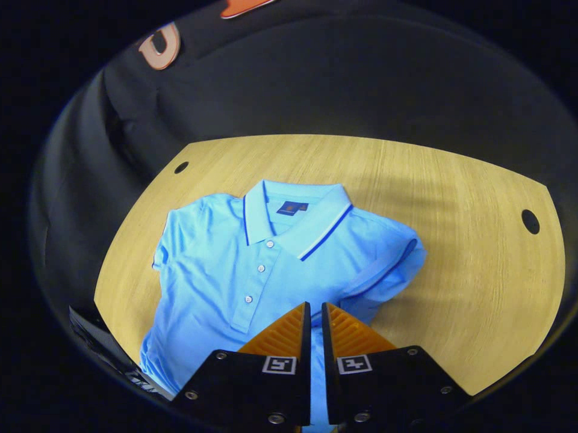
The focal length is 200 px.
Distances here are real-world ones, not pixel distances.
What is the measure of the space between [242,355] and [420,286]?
0.618ft

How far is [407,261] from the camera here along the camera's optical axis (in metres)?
0.174

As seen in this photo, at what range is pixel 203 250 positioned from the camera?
26.7cm

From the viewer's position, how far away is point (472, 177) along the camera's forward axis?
207 mm

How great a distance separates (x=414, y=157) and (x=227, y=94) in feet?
1.352

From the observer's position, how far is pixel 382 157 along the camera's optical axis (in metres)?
0.291

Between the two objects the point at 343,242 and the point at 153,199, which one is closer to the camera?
the point at 343,242

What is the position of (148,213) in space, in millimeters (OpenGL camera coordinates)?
(-379, 13, -416)

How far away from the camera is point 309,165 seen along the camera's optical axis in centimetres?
32.7

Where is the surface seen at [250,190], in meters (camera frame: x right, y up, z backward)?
(-0.065, 0.048, -0.312)

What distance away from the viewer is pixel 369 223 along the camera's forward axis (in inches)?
8.57

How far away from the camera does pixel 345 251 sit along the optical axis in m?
0.211

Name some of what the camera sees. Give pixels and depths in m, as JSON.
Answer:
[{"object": "shirt", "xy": [238, 270], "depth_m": 0.237}, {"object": "tabletop", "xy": [466, 252], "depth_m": 0.154}, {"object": "wooden table", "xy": [466, 288], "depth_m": 0.130}, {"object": "smoother ribbed collar", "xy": [298, 219], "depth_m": 0.255}]

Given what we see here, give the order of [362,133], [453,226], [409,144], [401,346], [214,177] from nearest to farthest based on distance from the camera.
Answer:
[401,346]
[453,226]
[409,144]
[362,133]
[214,177]

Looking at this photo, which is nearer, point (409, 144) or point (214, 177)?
point (409, 144)

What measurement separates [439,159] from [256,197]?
327 millimetres

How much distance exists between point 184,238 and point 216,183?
0.147 metres

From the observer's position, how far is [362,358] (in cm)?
5.7
